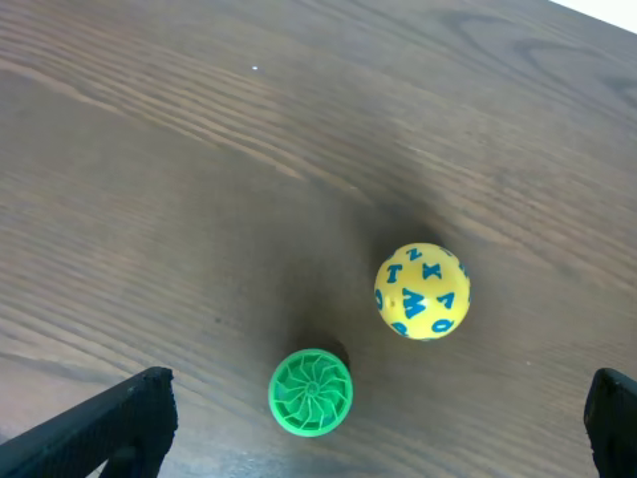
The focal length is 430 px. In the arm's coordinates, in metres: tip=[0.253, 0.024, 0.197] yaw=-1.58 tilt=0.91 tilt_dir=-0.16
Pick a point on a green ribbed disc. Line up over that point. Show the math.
Green ribbed disc: at (311, 389)
Spot straight below the gripper: (315, 423)
Gap right in the picture ~ -0.004 m
Gap up in the picture ~ 0.019 m
Picture right, in the arm's axes = (cos(yaw), sin(yaw)) = (cos(-1.58), sin(-1.58)) = (-0.009, -1.000)
Picture up, in the arm's axes = (-sin(yaw), cos(yaw)) = (1.000, -0.009)
Move = gap right * picture right + gap up * picture up = -0.004 * (-0.009, -1.000) + 0.019 * (1.000, -0.009) = (0.019, 0.004) m
Goal = tip + move = (0.253, 0.024) + (0.019, 0.004) = (0.272, 0.028) m
Length of the move = sqrt(0.019**2 + 0.004**2) = 0.019 m
Already lined up (within 0.02 m)? 0.019 < 0.02, so yes
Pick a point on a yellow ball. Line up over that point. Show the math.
Yellow ball: at (422, 284)
Spot straight below the gripper: (315, 423)
Gap right in the picture ~ 0.058 m
Gap up in the picture ~ 0.079 m
Picture right, in the arm's axes = (cos(yaw), sin(yaw)) = (cos(-1.58), sin(-1.58)) = (-0.009, -1.000)
Picture up, in the arm's axes = (-sin(yaw), cos(yaw)) = (1.000, -0.009)
Move = gap right * picture right + gap up * picture up = 0.058 * (-0.009, -1.000) + 0.079 * (1.000, -0.009) = (0.078, -0.059) m
Goal = tip + move = (0.253, 0.024) + (0.078, -0.059) = (0.331, -0.035) m
Length of the move = sqrt(0.078**2 + (-0.059)**2) = 0.098 m
Already lined up (within 0.02 m)? 0.098 >= 0.02, so no
